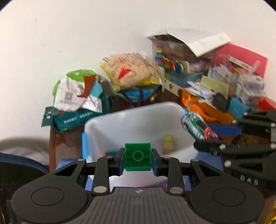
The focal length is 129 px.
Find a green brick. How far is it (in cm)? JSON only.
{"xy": [138, 157], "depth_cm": 13.8}
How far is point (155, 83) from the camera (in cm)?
55.7
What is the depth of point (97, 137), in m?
0.334
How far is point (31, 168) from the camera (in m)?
0.497
